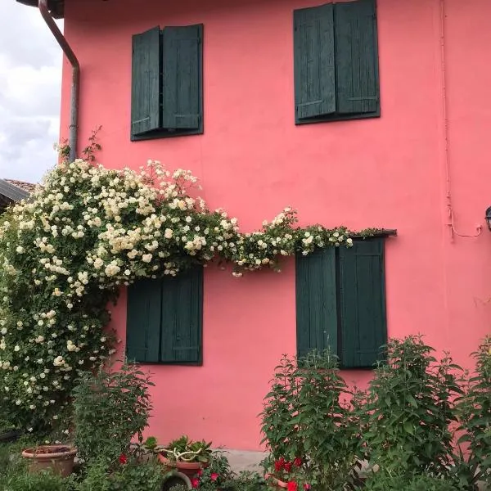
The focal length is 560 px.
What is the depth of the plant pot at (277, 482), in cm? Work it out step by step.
Endpoints: (263, 476), (288, 489)
Real span ≈ 22.4 cm
Apparent span = √((288 - 263)² + (489 - 476)²) = 28 px
Depth = focal length · real span / apparent span = 560 · 22.4 / 28 = 448.0 cm
